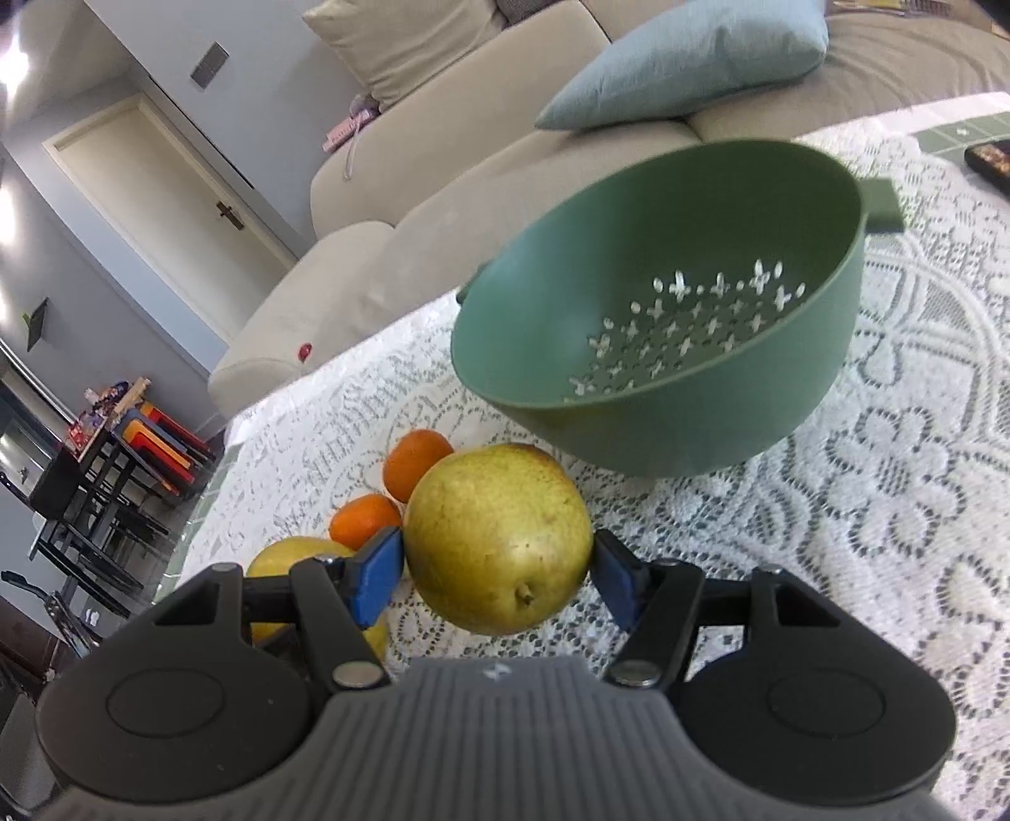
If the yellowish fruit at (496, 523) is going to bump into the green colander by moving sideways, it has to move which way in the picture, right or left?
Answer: right
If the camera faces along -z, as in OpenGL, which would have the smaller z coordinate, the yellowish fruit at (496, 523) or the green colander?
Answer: the green colander
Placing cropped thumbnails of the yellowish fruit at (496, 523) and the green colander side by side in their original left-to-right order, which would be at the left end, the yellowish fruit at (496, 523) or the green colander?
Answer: the yellowish fruit
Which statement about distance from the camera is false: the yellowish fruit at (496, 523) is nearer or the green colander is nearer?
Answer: the green colander is nearer
